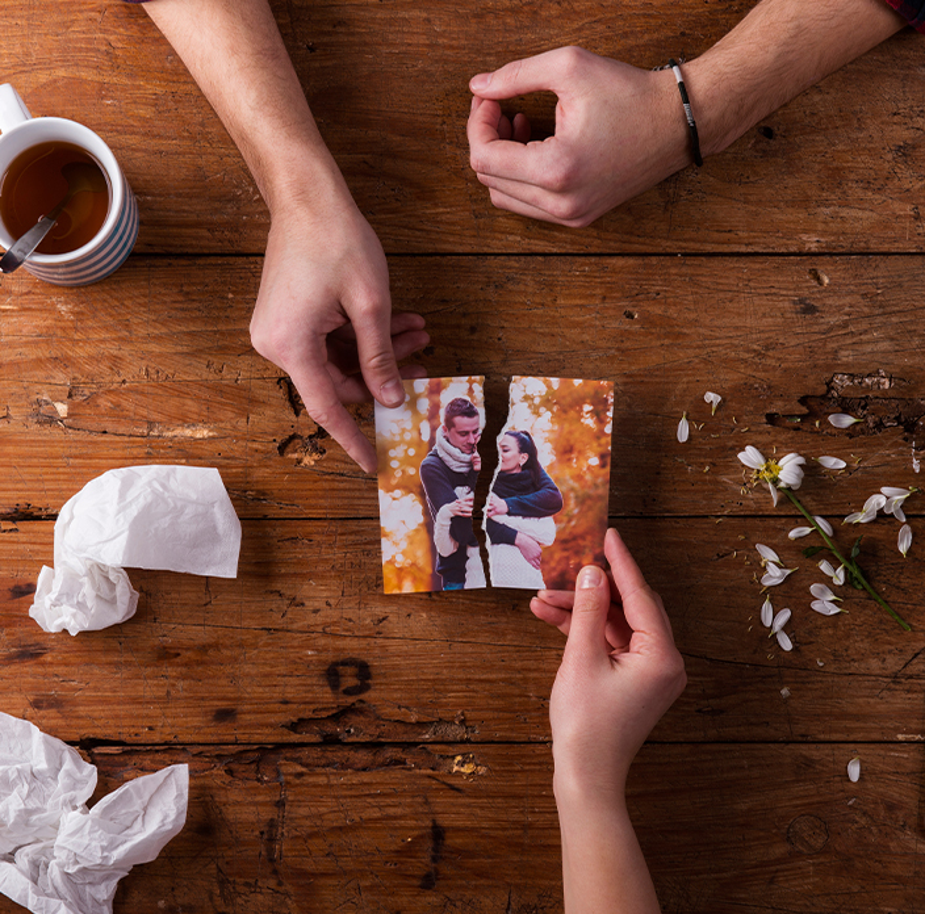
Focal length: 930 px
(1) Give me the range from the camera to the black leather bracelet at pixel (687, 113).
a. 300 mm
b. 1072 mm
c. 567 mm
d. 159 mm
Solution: c
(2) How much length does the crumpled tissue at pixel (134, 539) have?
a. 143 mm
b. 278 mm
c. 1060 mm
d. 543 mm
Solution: a
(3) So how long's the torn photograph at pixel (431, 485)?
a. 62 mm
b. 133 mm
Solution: b
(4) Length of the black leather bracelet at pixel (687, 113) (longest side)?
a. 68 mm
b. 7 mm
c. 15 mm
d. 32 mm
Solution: a
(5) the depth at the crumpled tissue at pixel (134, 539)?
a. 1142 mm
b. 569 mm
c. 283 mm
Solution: b
